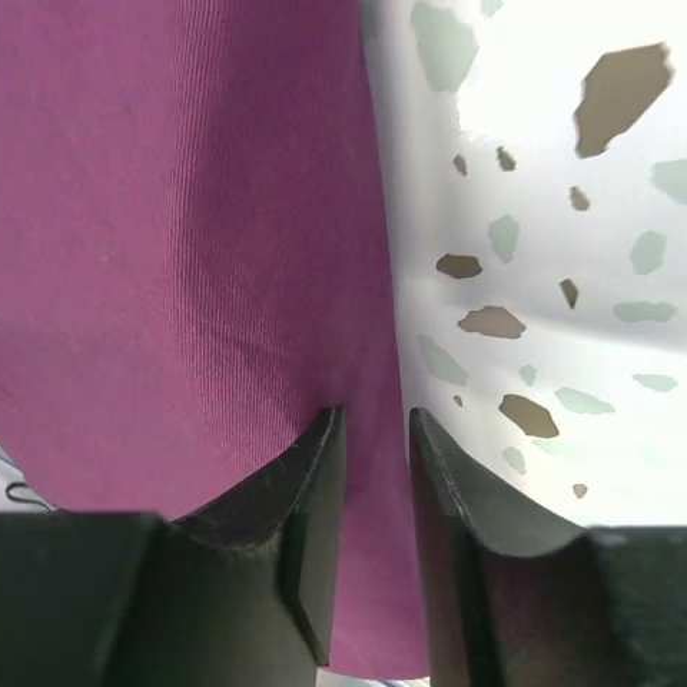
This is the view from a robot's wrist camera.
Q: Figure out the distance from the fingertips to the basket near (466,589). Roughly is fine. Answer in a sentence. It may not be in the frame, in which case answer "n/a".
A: n/a
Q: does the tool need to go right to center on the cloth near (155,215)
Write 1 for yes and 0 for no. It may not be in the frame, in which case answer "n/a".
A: 0
